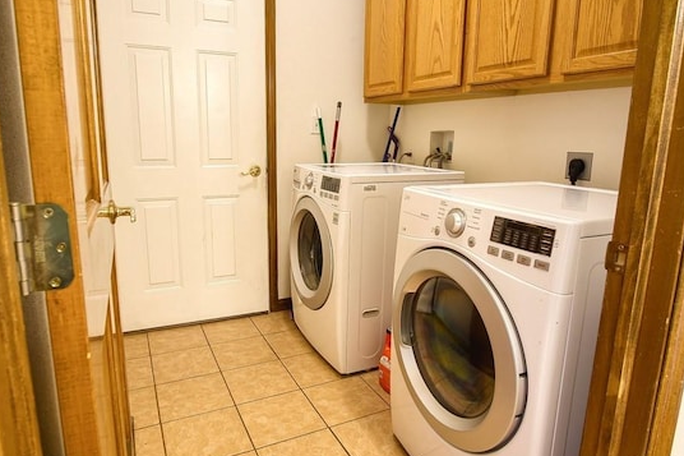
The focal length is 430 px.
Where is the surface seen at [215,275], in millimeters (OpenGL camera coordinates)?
(-775, -287, -2639)

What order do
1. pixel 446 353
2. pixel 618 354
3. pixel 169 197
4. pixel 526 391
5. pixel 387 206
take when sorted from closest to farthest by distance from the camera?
pixel 618 354
pixel 526 391
pixel 446 353
pixel 387 206
pixel 169 197

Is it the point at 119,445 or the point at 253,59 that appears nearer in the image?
the point at 119,445

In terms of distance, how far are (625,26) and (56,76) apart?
57.4 inches

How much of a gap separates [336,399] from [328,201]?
893 millimetres

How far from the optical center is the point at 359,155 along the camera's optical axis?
2.87 meters

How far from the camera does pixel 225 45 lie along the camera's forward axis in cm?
241

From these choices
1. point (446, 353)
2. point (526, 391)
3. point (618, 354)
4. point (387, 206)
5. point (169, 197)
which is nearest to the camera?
point (618, 354)

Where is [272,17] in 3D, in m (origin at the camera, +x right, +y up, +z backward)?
(-0.40, 1.20, -2.45)

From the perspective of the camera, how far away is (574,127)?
1719 millimetres

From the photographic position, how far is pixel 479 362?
4.11ft

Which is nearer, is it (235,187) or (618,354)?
(618,354)

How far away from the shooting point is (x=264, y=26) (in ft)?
8.10

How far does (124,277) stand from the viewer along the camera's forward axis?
2.42 m

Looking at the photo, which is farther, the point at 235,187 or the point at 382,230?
the point at 235,187

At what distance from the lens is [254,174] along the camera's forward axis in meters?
2.60

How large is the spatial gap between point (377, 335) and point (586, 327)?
1201 millimetres

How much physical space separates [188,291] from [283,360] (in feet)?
2.51

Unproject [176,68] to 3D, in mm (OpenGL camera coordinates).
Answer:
(-893, 862, -2327)

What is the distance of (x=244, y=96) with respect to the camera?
8.23 ft

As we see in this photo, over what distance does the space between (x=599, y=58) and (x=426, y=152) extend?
1.32 meters

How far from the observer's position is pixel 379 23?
2411mm

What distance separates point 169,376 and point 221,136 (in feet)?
4.33
